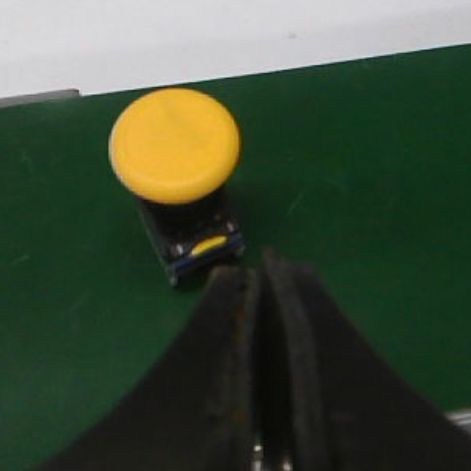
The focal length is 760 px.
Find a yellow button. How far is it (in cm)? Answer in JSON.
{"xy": [174, 144], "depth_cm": 22.8}
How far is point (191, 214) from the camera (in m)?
0.263
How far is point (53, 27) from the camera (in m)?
0.420
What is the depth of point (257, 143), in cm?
30.7
